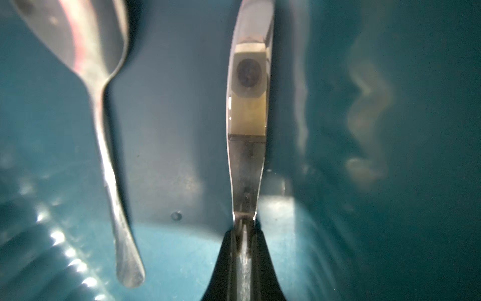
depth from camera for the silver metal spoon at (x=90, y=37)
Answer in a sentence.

Relative to the camera, the silver metal spoon at (x=90, y=37) sits at a depth of 0.058m.

